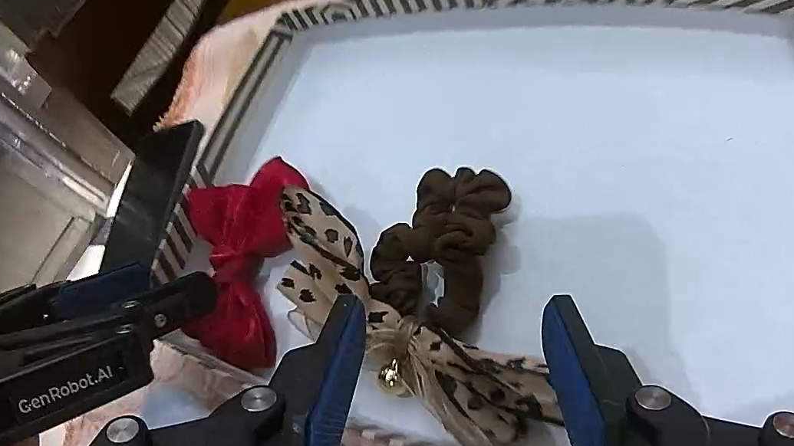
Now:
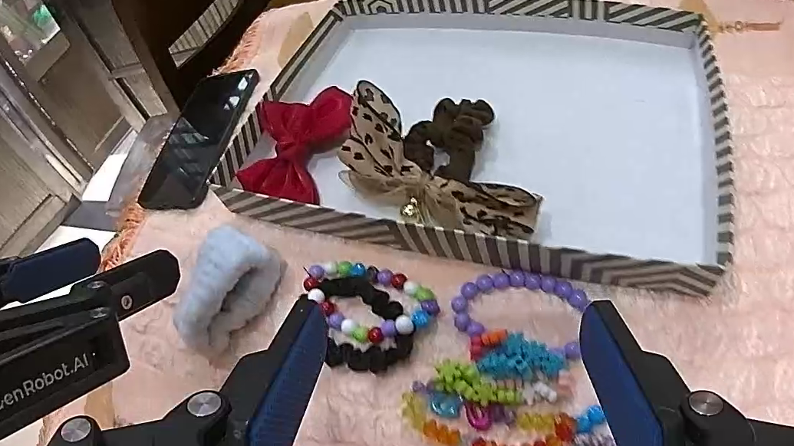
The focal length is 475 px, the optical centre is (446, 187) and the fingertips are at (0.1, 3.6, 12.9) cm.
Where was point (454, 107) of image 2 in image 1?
[447, 186]
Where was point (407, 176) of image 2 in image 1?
[380, 329]
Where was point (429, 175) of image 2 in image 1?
[414, 323]
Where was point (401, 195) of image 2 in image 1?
[378, 355]
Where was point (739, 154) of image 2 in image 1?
out of view
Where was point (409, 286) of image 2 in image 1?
out of view
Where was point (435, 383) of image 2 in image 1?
out of view
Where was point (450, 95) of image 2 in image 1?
[441, 162]
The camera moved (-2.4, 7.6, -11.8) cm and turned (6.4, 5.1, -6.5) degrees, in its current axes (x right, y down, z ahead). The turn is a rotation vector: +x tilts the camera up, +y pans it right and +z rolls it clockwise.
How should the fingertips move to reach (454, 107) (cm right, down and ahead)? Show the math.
Same point in image 1: (447, 186)
Lens distortion: small
With the camera's turn undone = (447, 186) rotated by (-6.4, -5.1, 6.5) degrees = (402, 237)
Parallax in y = 237 - 107 = 130 px
Pixels from centre = 237 - 187 = 50 px
Depth = (focal length × move down - pixels from centre × move ahead) / parallax = (475 × 7.6 - 50 × (-11.8)) / 130 = (3610 - (-590)) / 130 = 4200 / 130 = 32.3 cm
Right of the camera = (x - centre x) × depth / focal length = (454 - 446) × 32.3 / 475 = 0.5 cm
Down from the camera = (y - centre y) × depth / focal length = (107 - 187) × 32.3 / 475 = -5.4 cm
Offset = (right, down, depth) - fingertips = (0.5, -5.4, 32.3) - (0.1, 3.6, 12.9) = (0.4, -9.0, 19.4) cm
Would the fingertips close on that exact spot? no
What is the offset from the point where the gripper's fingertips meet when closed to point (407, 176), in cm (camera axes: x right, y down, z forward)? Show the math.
Same point in image 1: (380, 329)
Lens distortion: small
With the camera's turn undone = (380, 329) rotated by (-6.4, -5.1, 6.5) degrees = (313, 381)
Parallax in y = 381 - 176 = 205 px
Pixels from centre = 381 - 187 = 194 px
Depth = (focal length × move down - pixels from centre × move ahead) / parallax = (475 × 7.6 - 194 × (-11.8)) / 205 = (3610 - (-2289.2)) / 205 = 5899.2 / 205 = 28.8 cm
Right of the camera = (x - centre x) × depth / focal length = (407 - 446) × 28.8 / 475 = -2.4 cm
Down from the camera = (y - centre y) × depth / focal length = (176 - 187) × 28.8 / 475 = -0.7 cm
Offset = (right, down, depth) - fingertips = (-2.4, -0.7, 28.8) - (0.1, 3.6, 12.9) = (-2.5, -4.3, 15.9) cm
Would the fingertips close on that exact spot? no
